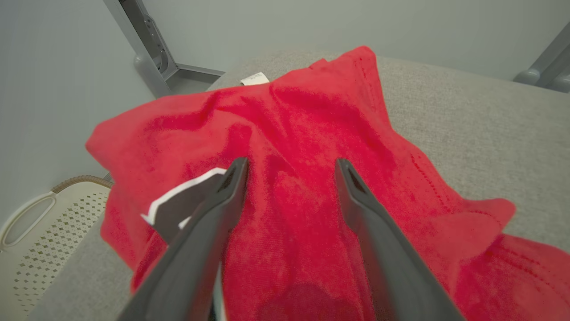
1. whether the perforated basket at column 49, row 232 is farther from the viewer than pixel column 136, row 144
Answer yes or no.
Yes.
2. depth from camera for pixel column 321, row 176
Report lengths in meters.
0.125 m.
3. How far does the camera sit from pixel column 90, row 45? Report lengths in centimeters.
38.3 cm.
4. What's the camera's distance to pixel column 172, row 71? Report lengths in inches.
29.3 in.
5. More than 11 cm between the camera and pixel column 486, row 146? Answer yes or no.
Yes.
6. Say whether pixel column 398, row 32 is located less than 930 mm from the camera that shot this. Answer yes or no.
Yes.
